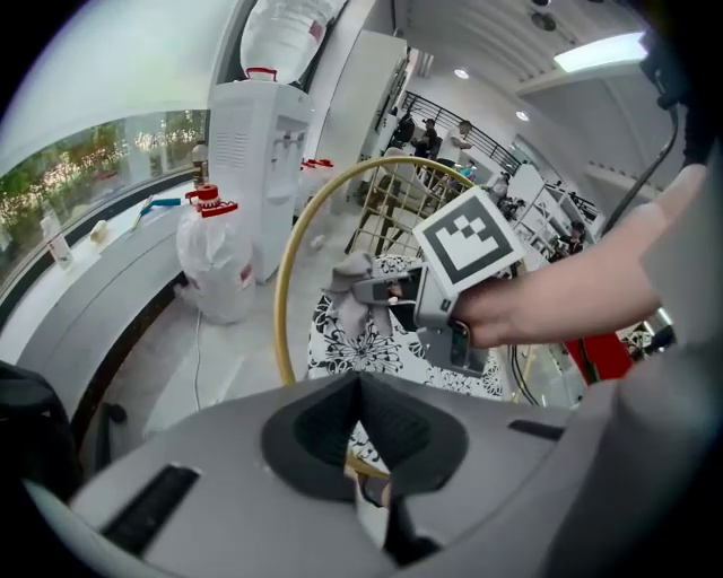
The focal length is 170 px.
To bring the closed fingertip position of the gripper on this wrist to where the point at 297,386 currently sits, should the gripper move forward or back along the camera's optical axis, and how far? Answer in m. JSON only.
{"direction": "back", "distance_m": 0.031}

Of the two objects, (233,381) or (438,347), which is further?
(233,381)

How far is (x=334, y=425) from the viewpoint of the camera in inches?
3.02

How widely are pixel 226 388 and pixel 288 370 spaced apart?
610 millimetres

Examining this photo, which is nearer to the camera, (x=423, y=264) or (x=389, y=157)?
(x=423, y=264)

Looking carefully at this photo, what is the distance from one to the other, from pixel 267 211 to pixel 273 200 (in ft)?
0.178

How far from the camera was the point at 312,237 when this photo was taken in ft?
4.108

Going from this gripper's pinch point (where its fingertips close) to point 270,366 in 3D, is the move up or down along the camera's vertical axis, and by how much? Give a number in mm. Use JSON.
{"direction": "down", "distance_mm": 255}

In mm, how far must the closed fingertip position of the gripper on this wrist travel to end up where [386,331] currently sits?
127

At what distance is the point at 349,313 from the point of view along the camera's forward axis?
23.1cm

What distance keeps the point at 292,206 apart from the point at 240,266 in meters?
0.426

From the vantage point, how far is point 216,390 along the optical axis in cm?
45.6

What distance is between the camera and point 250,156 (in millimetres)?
406

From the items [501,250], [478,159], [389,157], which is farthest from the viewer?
[478,159]

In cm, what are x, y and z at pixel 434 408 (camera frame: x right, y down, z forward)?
(3.1, 5.0, 6.0)

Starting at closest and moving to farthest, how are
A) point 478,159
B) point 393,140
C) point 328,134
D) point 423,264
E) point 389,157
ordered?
1. point 423,264
2. point 389,157
3. point 328,134
4. point 393,140
5. point 478,159

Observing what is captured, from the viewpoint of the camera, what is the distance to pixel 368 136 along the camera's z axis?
128.0 centimetres

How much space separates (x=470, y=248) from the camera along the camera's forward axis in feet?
0.358

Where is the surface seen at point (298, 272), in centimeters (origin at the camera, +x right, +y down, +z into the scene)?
(-36.4, -9.9, 97.5)

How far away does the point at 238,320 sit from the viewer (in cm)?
64.7

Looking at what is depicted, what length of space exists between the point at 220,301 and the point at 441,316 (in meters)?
0.716

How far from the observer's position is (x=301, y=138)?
1.704ft

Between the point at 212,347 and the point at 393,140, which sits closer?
the point at 212,347

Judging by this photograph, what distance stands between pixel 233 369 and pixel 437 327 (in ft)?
2.399

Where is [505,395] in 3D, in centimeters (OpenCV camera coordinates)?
(31.8, 23.4, 26.8)

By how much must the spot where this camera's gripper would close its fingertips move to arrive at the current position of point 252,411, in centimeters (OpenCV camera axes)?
(-5.1, -0.4, -5.7)

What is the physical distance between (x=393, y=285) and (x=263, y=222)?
0.644 metres
